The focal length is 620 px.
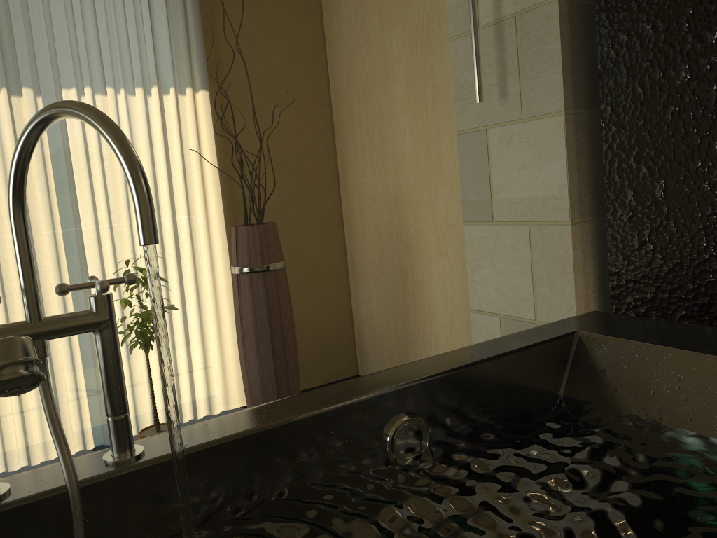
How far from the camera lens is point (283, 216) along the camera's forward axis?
332cm

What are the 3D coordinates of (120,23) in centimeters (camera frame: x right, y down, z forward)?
(-108, -107, 281)

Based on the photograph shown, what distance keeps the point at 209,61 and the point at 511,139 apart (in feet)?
5.85

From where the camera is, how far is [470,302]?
2.19m

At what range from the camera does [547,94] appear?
1.77m

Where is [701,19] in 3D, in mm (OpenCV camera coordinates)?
(773, -539, 1398)

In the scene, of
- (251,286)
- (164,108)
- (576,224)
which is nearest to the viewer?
(576,224)

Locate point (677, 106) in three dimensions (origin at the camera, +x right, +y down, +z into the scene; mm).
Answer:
(756, -364, 1473)

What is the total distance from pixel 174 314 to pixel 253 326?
0.73 metres

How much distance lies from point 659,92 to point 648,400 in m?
0.80

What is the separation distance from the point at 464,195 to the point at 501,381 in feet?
3.53

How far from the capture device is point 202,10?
3.04m

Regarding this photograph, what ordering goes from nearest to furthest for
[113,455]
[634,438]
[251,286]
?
[113,455], [634,438], [251,286]

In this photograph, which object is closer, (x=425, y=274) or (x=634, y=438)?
(x=634, y=438)

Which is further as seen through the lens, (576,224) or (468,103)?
(468,103)

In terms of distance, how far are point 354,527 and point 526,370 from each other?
0.51 metres

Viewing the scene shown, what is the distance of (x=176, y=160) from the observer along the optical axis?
2.97 meters

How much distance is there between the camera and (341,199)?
350 centimetres

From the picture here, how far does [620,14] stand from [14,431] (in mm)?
2761

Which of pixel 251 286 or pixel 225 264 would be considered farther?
pixel 225 264

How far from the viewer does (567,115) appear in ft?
5.70

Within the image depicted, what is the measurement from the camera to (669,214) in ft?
5.02

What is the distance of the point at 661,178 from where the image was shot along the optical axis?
153 centimetres
